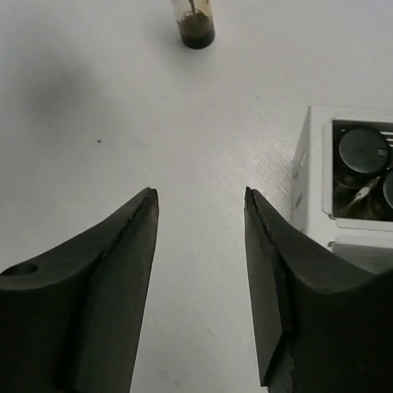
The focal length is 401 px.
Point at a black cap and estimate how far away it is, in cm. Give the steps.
Pixel: (364, 150)
Edge pixels: (337, 153), (390, 153)
Span in pixels = 390 − 337 = 53 px
Actual span ≈ 3.7 cm
Distance from the camera = focal length × actual span ÷ span in pixels = 401 × 3.7 ÷ 53 = 28.0 cm
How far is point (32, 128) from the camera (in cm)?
46.9
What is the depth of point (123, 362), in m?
0.095
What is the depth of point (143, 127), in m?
0.455
